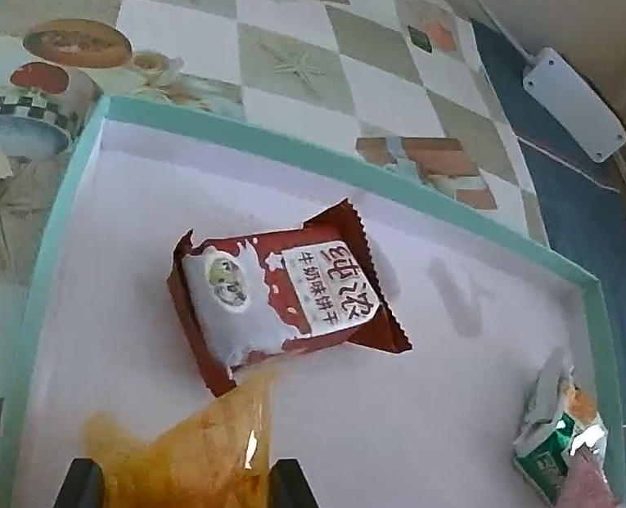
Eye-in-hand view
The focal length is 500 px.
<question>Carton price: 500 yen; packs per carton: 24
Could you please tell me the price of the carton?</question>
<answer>The carton costs 500 yen.</answer>
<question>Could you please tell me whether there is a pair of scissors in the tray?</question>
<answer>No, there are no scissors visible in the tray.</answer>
<question>what is distance of the brown milk-biscuit pack located at [284, 293] to the camera
Give it in m.</question>
<answer>The camera is separated from the brown milk-biscuit pack located at [284, 293] by 0.167 m.</answer>
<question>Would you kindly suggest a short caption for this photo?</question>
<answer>Snack packaging in a teal-rimmed tray</answer>
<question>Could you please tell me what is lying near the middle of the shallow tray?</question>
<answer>It is a sealed red-brown and white snack packet with Chinese writing on it.</answer>
